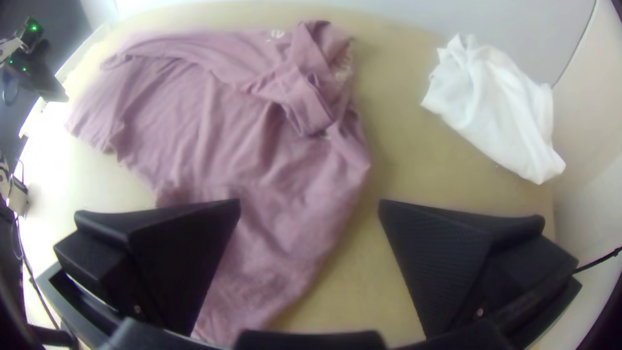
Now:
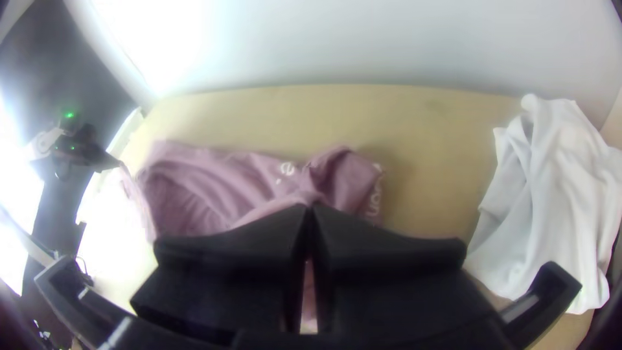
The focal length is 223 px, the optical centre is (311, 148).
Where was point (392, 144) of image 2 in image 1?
[360, 37]
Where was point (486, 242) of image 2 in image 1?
[440, 87]
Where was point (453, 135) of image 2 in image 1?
[405, 43]
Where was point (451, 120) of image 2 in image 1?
[405, 37]
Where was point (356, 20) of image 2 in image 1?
out of view
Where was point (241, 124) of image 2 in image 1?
[228, 18]
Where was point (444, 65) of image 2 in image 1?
[401, 17]
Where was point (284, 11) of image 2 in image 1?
out of view
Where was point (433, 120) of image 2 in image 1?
[391, 33]
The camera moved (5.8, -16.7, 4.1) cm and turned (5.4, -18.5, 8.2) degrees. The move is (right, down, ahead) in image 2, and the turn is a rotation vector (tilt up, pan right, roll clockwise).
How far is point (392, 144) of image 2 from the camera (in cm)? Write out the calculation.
Match in image 1: (360, 37)
Lens distortion: too large to triangulate
Depth ≈ 26.9 cm
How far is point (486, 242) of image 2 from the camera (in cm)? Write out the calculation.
Match in image 1: (440, 87)
Lens distortion: too large to triangulate
Depth ≈ 14.0 cm
